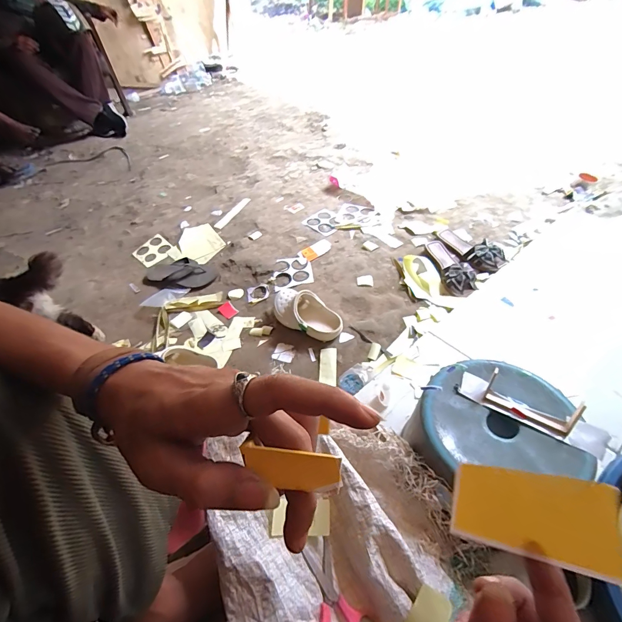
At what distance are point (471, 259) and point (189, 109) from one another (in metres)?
2.139

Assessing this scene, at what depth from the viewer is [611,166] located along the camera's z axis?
1.398 meters

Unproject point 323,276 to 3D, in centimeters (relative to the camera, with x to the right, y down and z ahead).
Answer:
(4.0, -11.6, 114.8)

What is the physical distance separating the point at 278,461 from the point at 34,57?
2.381m

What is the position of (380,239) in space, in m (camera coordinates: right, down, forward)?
(0.250, -0.257, 1.245)

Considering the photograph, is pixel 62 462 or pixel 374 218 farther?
pixel 374 218

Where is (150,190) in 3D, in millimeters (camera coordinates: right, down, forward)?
(-740, -553, 1594)

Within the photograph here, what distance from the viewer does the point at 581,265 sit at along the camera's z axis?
95.3 cm

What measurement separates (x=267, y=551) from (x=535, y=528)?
361mm

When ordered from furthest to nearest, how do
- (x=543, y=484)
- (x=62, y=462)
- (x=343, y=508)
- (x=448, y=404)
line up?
(x=448, y=404) → (x=343, y=508) → (x=62, y=462) → (x=543, y=484)

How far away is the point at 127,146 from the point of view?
192.4 centimetres

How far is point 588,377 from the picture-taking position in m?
0.720

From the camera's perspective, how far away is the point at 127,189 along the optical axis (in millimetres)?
1654

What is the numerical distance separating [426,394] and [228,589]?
365 mm

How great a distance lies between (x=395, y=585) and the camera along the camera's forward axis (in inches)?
16.49

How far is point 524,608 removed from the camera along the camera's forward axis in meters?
0.193

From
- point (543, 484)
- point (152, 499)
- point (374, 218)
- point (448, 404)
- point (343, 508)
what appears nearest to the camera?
point (543, 484)

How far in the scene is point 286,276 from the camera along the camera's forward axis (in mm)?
1164

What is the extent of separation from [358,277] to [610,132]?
152.1 centimetres

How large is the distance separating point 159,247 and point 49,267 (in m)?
0.587

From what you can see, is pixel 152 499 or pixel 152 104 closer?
pixel 152 499

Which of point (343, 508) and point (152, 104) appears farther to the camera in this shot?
point (152, 104)

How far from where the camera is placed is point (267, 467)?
0.571 ft
